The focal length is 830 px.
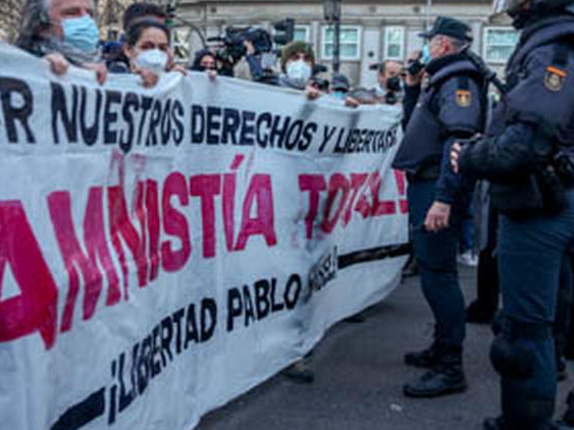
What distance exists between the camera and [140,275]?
3.24 m

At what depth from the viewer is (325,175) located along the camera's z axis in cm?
516

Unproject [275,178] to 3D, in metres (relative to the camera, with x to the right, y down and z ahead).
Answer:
(-0.06, -0.20, 4.57)

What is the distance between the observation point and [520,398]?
3093 millimetres

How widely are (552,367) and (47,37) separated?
99.5 inches

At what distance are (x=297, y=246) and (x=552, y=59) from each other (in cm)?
217

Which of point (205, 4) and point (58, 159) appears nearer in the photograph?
point (58, 159)

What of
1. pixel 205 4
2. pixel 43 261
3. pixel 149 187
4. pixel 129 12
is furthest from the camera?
pixel 205 4

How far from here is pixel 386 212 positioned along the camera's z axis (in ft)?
20.3

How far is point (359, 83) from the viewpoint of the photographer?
4452 centimetres

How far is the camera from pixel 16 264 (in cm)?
250

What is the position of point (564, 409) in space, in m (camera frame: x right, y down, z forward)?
(1.45, 1.02, 4.30)

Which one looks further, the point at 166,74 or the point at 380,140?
the point at 380,140

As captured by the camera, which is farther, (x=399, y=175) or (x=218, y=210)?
(x=399, y=175)

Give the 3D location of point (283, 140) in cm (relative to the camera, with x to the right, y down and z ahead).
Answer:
(-2, -42, 465)

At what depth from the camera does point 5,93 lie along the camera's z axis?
8.28ft

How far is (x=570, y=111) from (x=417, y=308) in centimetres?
373

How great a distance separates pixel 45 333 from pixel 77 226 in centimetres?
40

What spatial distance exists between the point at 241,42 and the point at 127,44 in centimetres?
165

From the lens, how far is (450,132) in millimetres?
4336

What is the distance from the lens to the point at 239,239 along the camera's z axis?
4.19 m

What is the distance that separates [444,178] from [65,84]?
6.51 feet

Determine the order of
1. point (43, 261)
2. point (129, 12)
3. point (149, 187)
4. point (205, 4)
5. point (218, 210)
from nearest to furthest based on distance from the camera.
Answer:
point (43, 261)
point (149, 187)
point (218, 210)
point (129, 12)
point (205, 4)
